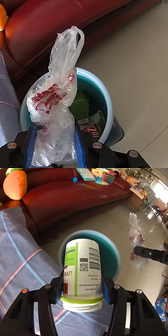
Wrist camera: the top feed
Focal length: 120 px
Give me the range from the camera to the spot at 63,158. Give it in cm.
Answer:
I'd say 9.8 centimeters.
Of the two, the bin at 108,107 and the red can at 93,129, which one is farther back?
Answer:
It's the red can.
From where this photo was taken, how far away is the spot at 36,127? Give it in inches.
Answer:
It's 3.8 inches away.
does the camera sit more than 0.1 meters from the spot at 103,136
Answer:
Yes.
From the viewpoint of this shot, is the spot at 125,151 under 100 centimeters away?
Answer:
Yes.
